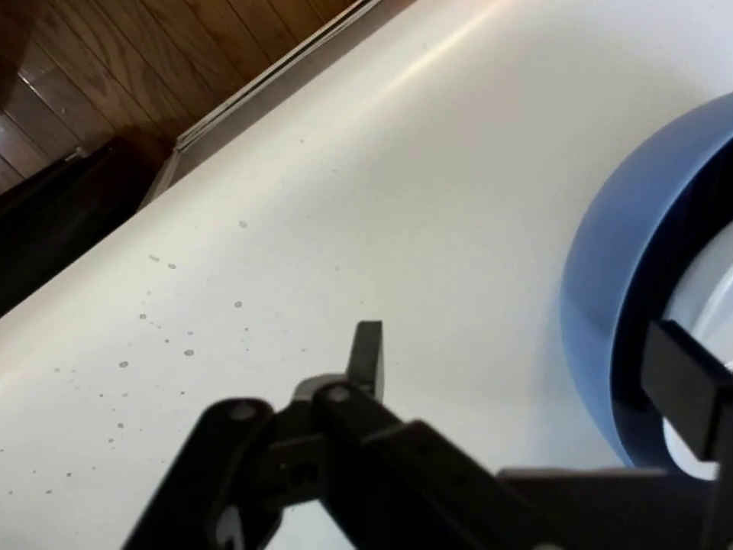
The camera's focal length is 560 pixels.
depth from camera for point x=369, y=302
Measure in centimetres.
I'd say 22.0 centimetres.
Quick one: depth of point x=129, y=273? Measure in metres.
I'd estimate 0.200 metres.
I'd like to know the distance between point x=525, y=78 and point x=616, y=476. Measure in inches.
Close to 6.1 inches.
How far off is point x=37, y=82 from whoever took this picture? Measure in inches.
About 38.2 inches.
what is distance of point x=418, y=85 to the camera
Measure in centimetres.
19.6 centimetres from the camera.
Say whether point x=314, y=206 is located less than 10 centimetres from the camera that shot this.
No
